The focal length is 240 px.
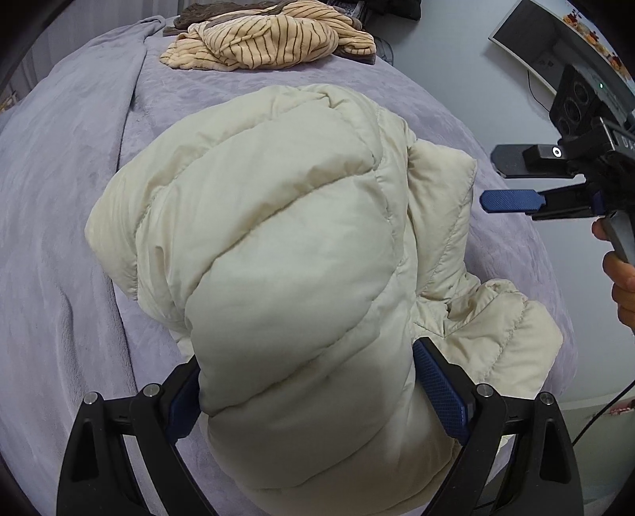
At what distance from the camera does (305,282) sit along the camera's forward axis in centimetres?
7.0

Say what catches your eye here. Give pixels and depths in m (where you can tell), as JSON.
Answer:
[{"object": "lilac blanket", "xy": [60, 238]}, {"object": "beige striped garment", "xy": [270, 40]}, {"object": "cream puffer jacket", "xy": [286, 246], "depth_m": 0.072}, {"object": "monitor", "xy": [556, 44]}]

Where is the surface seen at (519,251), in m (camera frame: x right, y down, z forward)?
(0.361, -0.036, 0.334)

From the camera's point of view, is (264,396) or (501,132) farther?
(501,132)

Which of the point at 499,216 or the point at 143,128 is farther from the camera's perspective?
the point at 499,216

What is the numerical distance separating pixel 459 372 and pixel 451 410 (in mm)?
17

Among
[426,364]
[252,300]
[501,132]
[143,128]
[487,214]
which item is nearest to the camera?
[252,300]

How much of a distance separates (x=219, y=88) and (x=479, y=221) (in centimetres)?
50.1

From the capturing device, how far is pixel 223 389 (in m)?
0.07

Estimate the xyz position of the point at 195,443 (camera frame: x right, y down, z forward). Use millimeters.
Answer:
(-106, 147, 151)

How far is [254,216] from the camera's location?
7.2 cm

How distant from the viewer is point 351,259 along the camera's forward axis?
76 mm

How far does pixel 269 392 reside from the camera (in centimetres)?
7.6

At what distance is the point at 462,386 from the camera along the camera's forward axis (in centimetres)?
7.2

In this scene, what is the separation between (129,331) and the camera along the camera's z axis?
0.555 feet

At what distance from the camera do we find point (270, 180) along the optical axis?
73 mm

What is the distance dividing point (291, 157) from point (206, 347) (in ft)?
0.23

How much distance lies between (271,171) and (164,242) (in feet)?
0.15
